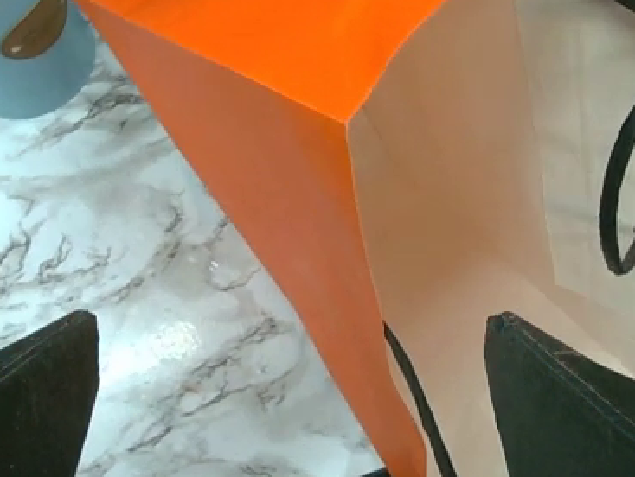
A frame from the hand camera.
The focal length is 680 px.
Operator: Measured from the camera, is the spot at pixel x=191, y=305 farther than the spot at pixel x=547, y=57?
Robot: Yes.
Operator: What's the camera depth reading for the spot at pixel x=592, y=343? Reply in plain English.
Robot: Measured from the camera, the spot at pixel x=592, y=343 is 26.4 cm away.
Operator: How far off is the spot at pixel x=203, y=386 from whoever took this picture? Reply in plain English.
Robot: The spot at pixel x=203, y=386 has a depth from the camera of 44.9 cm.
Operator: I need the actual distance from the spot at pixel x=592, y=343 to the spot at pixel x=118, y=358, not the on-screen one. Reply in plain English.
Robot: distance from the spot at pixel x=592, y=343 to the spot at pixel x=118, y=358 is roughly 30.6 cm
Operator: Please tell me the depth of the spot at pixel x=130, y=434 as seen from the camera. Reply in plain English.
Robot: The depth of the spot at pixel x=130, y=434 is 43.8 cm.
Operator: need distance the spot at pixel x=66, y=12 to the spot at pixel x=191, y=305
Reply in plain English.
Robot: Measured point to point, the spot at pixel x=66, y=12 and the spot at pixel x=191, y=305 are 20.6 cm apart.
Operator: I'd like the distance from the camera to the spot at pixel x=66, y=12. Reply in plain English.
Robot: The camera is separated from the spot at pixel x=66, y=12 by 43.2 cm.
